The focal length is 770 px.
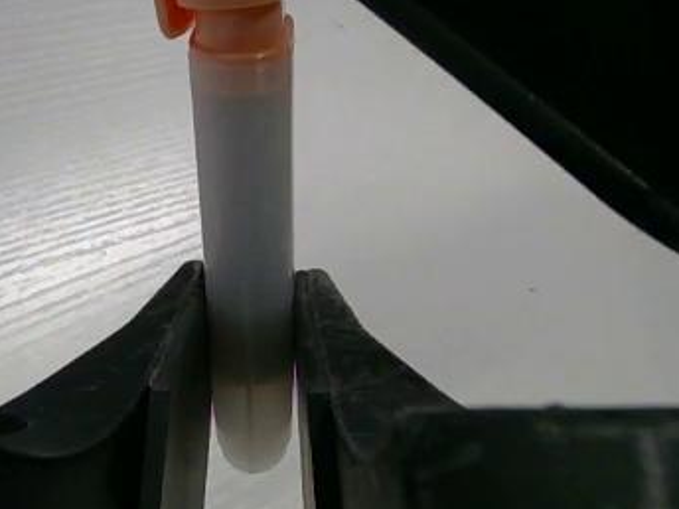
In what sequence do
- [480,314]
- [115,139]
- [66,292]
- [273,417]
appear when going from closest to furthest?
[273,417] < [66,292] < [115,139] < [480,314]

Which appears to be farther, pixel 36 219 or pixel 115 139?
pixel 115 139

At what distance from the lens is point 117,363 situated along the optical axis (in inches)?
3.71

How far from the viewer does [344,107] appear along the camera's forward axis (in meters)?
0.349

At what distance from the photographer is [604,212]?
409 millimetres

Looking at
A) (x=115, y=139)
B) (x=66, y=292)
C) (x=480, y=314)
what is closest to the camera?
(x=66, y=292)

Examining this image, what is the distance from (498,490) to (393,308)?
0.288 metres

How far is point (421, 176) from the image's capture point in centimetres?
35.5

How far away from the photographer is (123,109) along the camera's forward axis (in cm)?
29.4

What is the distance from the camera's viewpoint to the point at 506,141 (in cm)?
39.2

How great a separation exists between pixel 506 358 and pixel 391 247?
0.068 m

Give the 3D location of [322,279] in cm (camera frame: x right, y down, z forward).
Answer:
(-0.3, 0.4, 13.5)

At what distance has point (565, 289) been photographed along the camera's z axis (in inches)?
14.68

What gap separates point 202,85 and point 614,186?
0.056m

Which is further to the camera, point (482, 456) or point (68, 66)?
point (68, 66)

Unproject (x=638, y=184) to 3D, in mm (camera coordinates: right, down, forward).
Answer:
(27, -6, 72)

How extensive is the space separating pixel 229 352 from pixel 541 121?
2.30 inches

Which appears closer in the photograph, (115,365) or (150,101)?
(115,365)

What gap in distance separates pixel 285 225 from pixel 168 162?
7.48 inches

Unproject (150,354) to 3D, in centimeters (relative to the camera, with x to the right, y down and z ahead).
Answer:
(-2.4, 1.2, 9.7)

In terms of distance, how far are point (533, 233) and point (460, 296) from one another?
0.200 ft

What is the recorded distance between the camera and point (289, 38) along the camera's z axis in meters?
0.104

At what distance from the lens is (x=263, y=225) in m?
0.114
